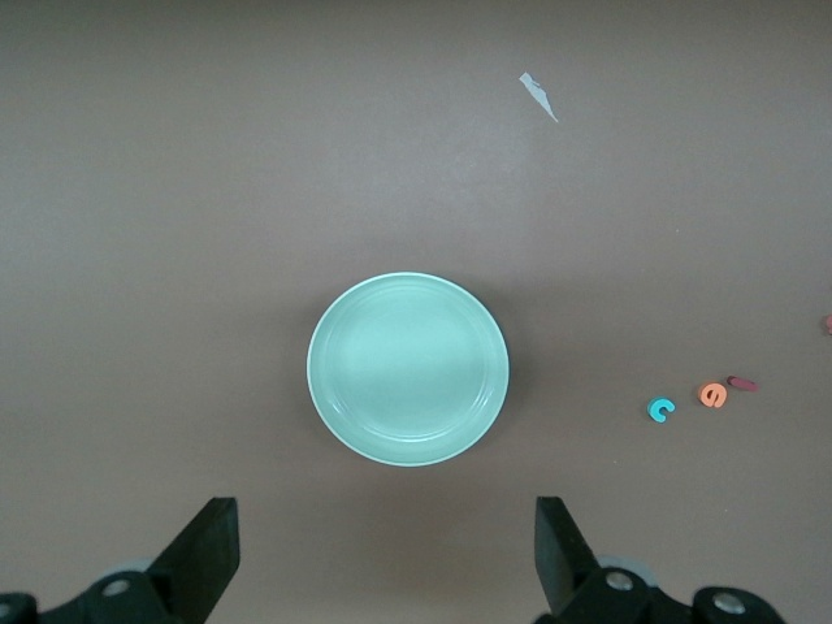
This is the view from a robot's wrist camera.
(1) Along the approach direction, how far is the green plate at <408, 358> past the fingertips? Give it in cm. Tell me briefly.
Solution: 34.8 cm forward.
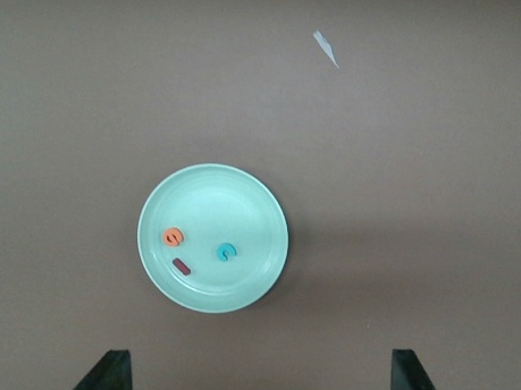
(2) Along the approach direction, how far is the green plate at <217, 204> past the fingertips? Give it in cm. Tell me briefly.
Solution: 42.6 cm forward.
